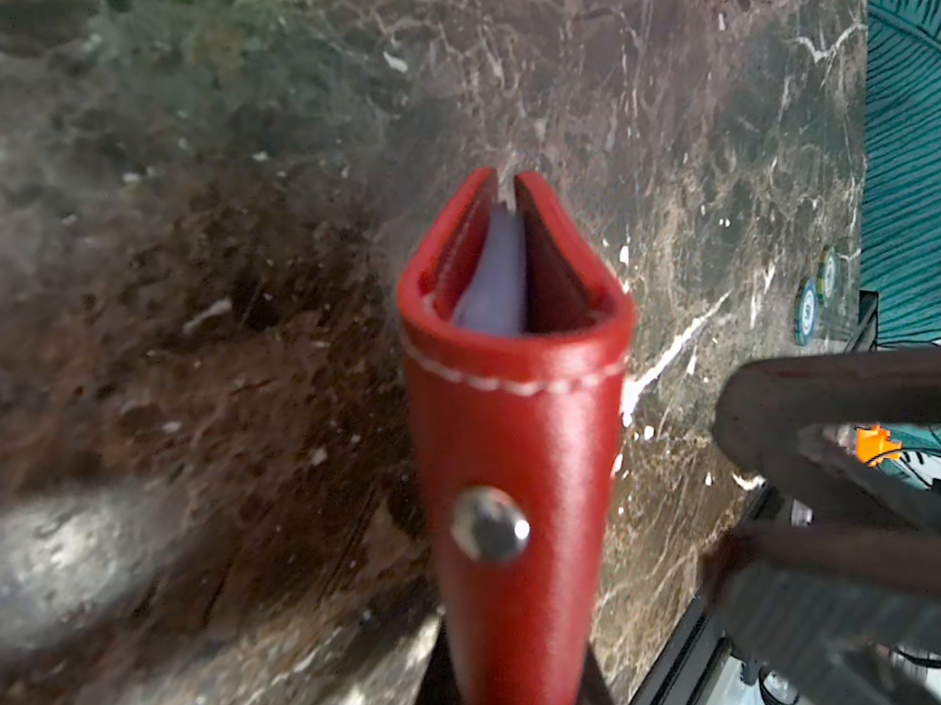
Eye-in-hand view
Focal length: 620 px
Q1. Report the depth value at the holder at x=519, y=447. (Unit: mm) Reply in plain English.
A1. From where the picture was taken, the holder at x=519, y=447 is about 52 millimeters away.

Q2. Which direction, up or down in its own view, must the hand go to point right at the holder at x=519, y=447? Reply in plain English.
A2. In the camera picture, the jaws need to travel toward the holder at x=519, y=447 by going up.

